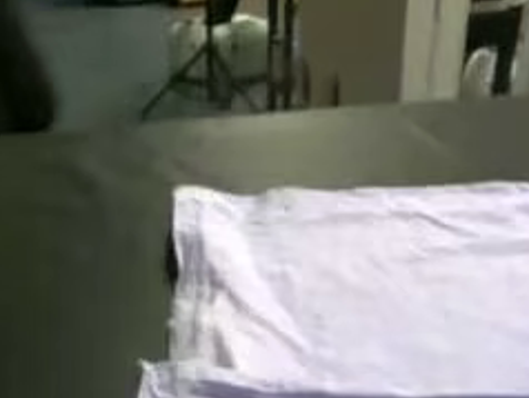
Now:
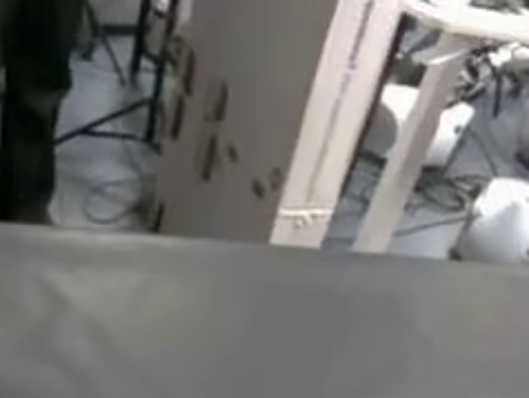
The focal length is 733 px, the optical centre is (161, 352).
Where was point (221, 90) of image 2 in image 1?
[333, 86]
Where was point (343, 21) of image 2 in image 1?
out of view
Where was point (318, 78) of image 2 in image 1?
[408, 39]
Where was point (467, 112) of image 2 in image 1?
out of view
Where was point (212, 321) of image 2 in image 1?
[260, 146]
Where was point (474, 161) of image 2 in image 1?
out of view
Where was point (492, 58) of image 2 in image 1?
out of view
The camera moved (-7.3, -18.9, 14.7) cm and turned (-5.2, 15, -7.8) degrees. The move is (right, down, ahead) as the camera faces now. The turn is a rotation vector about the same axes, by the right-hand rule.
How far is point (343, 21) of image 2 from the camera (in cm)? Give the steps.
Same point in image 1: out of view, so can't triangulate
Depth ≈ 107.9 cm
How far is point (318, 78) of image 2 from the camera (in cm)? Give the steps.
Same point in image 1: (408, 39)
Lens distortion: small
With the camera's turn undone = (408, 39) rotated by (5.2, -15, 7.8) degrees = (257, 2)
Disparity in y = 2 − 78 = -76 px
Pixels from centre = 2 − 352 = -350 px
Depth = (focal length × move down − pixels from centre × move ahead) ÷ disparity = (733 × (-18.9) − (-350) × 14.7) ÷ (-76) = (-13853.7 − (-5145)) ÷ (-76) = -8708.7 ÷ (-76) = 114.6 cm
